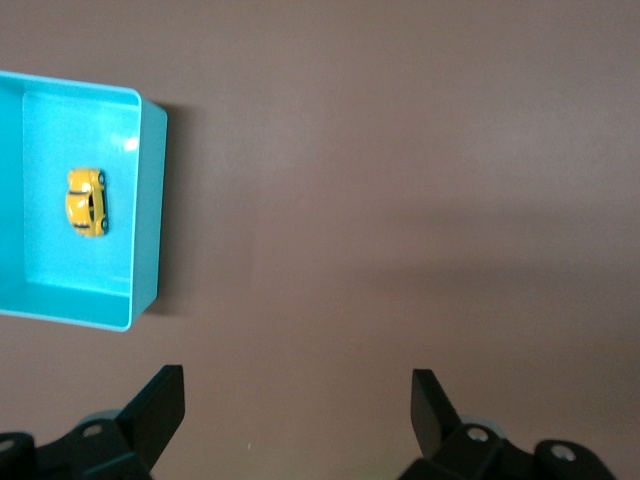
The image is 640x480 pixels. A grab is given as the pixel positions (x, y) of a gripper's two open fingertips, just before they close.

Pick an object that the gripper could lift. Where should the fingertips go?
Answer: [[63, 190], [116, 188]]

